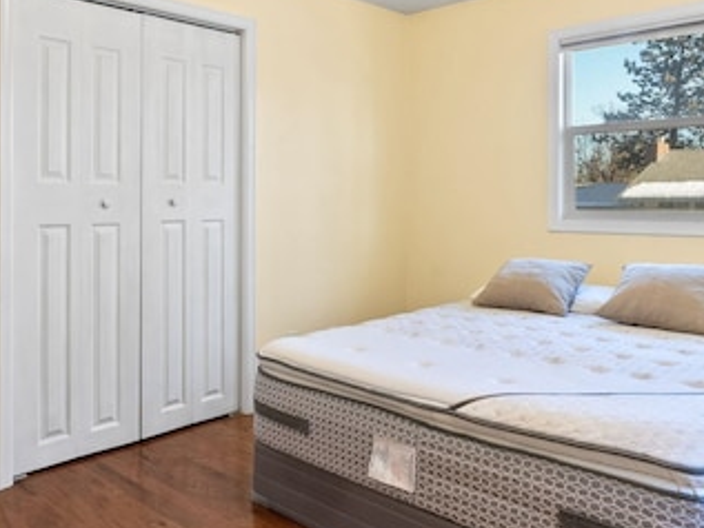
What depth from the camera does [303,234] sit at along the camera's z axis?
12.4ft

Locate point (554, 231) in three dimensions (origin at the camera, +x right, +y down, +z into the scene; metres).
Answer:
(1.14, -0.20, 3.90)

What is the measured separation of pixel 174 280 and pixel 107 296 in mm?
371

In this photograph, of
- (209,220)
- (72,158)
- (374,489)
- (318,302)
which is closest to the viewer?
(374,489)

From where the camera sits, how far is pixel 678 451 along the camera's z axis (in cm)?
165

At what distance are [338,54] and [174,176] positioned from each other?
1.41 m

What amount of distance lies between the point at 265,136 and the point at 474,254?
1.54 m

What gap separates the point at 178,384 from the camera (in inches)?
128

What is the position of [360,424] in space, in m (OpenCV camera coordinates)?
(0.02, 0.51, 2.16)

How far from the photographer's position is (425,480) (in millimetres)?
2000

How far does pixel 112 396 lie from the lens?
9.65 ft

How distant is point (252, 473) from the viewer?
8.76 ft

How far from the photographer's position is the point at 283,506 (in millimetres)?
2397

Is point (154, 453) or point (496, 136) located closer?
point (154, 453)

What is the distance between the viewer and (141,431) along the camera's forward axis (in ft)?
10.1

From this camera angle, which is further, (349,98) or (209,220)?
(349,98)

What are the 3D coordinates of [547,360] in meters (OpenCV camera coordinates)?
(0.68, 0.33, 2.46)

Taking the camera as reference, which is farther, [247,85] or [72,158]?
[247,85]

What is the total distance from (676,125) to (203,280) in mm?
2600

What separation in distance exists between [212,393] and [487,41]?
266 cm

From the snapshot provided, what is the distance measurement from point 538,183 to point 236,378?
2065 mm

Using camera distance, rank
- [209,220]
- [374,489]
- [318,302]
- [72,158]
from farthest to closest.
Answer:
[318,302] > [209,220] > [72,158] > [374,489]

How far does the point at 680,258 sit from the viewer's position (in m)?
3.53
